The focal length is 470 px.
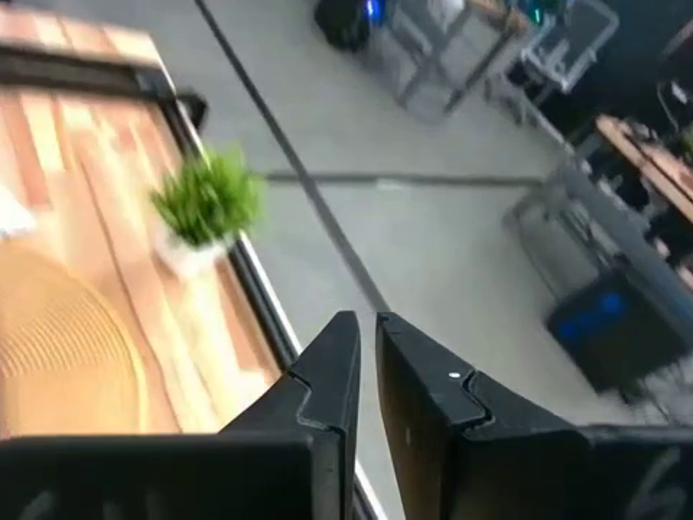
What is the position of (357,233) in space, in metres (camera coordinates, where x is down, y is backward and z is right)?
(-0.127, -2.222, 0.050)

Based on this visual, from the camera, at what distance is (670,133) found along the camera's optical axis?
2.700 m

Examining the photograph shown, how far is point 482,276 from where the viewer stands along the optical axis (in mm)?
2572

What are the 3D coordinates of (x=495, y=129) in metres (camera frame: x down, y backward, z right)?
(-1.152, -4.165, 1.315)

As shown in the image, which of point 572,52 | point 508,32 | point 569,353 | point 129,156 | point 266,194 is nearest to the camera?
point 129,156

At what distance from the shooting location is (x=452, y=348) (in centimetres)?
207.6

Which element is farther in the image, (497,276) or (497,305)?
(497,276)

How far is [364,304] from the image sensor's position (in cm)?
195.2

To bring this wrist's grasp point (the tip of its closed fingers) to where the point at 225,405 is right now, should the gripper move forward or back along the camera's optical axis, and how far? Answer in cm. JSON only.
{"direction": "forward", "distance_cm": 37.3}

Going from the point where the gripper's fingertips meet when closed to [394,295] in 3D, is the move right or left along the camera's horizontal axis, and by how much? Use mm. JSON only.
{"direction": "right", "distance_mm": 206}

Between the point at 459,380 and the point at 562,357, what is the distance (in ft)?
8.909

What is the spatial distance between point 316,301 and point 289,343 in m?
1.270

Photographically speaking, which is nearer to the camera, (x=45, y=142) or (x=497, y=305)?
(x=45, y=142)

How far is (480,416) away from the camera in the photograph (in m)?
0.063

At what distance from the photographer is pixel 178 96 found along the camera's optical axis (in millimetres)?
706

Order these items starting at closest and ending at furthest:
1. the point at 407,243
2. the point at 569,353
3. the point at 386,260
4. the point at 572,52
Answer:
1. the point at 386,260
2. the point at 407,243
3. the point at 569,353
4. the point at 572,52

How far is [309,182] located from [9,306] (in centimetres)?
190.1

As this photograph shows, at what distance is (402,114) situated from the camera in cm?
334.3

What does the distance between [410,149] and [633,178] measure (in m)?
1.276

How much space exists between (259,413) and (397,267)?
2.171m

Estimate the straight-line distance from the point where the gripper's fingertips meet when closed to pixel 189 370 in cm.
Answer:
42.2

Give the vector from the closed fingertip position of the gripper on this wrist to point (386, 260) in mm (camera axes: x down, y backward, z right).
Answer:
(-15, -2094, 177)

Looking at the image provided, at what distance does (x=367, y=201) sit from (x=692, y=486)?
2.418m

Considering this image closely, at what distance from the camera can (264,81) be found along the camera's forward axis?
2645mm

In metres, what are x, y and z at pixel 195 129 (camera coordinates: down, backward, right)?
(-0.204, -0.723, -0.236)

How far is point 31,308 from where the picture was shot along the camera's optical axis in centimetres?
43.4

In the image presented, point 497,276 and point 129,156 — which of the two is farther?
point 497,276
